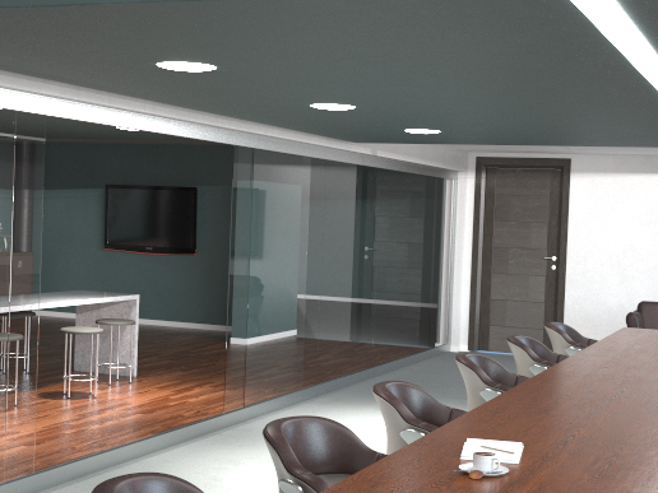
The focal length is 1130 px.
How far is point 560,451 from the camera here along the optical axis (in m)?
3.65

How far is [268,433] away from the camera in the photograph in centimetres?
359

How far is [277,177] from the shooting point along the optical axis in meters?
8.11

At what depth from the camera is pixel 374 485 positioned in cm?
308

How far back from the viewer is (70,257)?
47.3ft

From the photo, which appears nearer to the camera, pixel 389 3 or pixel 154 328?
pixel 389 3

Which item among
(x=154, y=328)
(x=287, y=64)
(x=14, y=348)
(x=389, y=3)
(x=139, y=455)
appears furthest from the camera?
(x=154, y=328)

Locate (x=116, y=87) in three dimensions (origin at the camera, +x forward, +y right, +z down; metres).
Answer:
(5.62, -1.05, -0.79)

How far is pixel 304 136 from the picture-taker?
8.29 m

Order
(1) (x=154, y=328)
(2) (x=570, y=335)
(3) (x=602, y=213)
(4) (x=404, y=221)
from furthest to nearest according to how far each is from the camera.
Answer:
(1) (x=154, y=328), (3) (x=602, y=213), (4) (x=404, y=221), (2) (x=570, y=335)

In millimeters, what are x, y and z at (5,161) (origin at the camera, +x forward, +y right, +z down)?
(5343, -1521, -402)

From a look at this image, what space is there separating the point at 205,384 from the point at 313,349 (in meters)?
1.09

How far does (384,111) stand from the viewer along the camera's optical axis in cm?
632

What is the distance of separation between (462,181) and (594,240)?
155 centimetres

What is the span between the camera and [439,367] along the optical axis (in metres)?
11.0

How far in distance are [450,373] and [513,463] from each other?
7.18m

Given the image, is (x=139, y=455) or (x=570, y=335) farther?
(x=570, y=335)

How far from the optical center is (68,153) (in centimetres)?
1441

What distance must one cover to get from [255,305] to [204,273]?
5866 millimetres

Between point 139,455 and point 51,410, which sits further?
point 51,410

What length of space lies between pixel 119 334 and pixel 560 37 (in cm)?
648

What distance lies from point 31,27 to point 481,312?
29.9 feet

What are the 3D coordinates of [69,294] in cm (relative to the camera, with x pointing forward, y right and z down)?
(931, -213, 40)
